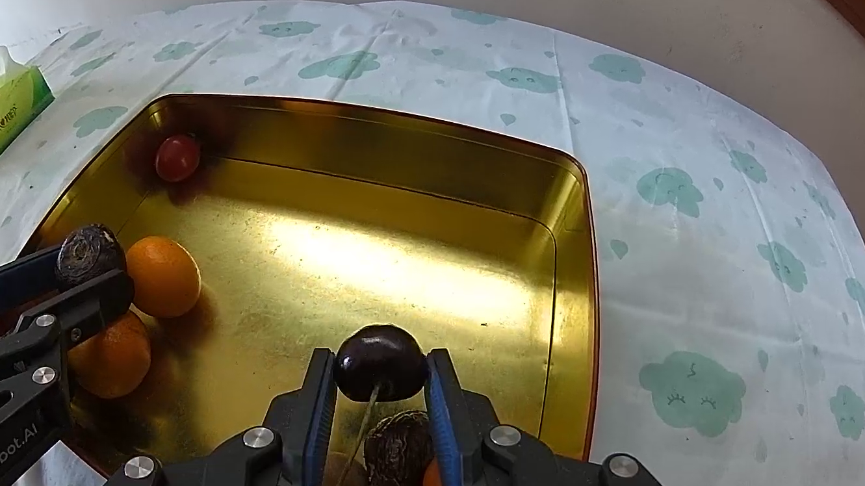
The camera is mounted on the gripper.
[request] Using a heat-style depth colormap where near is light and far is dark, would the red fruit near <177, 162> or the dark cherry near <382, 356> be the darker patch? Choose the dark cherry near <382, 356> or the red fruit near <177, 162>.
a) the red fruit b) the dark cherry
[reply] a
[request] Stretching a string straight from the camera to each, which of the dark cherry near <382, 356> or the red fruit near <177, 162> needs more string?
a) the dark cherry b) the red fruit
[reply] b
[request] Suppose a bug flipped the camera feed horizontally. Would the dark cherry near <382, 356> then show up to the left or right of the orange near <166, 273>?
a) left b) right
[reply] a
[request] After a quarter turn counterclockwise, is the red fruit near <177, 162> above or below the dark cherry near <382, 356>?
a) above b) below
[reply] b
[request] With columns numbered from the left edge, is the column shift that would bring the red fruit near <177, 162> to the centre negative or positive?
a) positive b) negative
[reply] a
